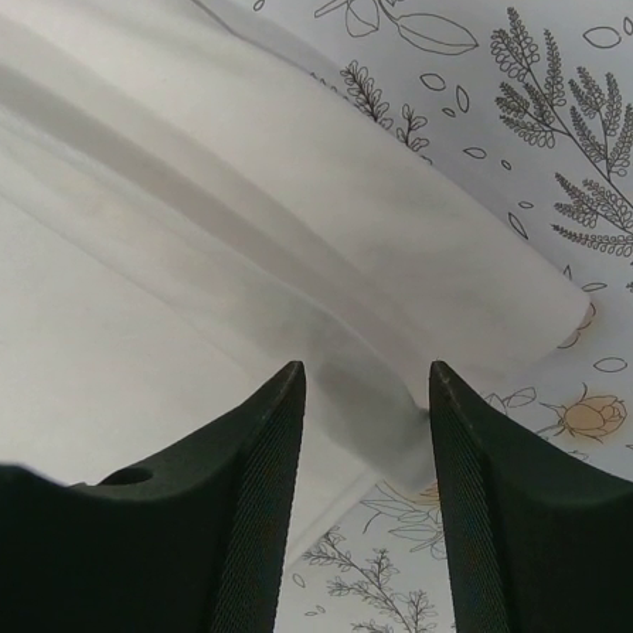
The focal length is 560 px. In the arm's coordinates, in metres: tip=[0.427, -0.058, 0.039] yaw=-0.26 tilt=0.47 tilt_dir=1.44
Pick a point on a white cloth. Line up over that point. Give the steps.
White cloth: at (160, 218)
Where the gripper would land: (371, 327)
Gap right in the image: about -0.064 m
Gap up in the image: about 0.033 m
Image right, in the arm's axes = (cos(yaw), sin(yaw)) = (cos(-0.26), sin(-0.26)) = (0.966, -0.257)
Image up, in the arm's axes = (-sin(yaw), cos(yaw)) = (0.257, 0.966)
Move = gap right * image right + gap up * image up = -0.064 * (0.966, -0.257) + 0.033 * (0.257, 0.966) = (-0.053, 0.048) m
New position = tip + move = (0.427, -0.058) + (-0.053, 0.048) = (0.374, -0.010) m
Distance to move = sqrt((-0.053)^2 + 0.048^2) = 0.072 m
Lined up before moving (within 0.02 m)? 0.072 >= 0.02, so no
